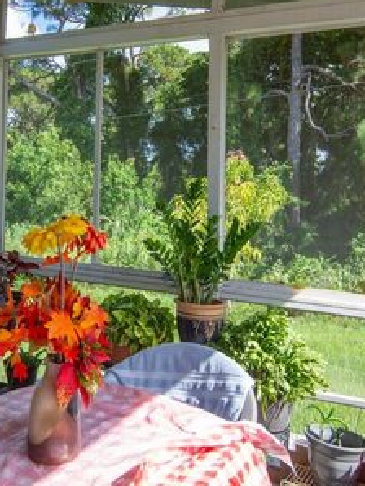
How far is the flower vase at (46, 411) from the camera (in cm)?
127.7
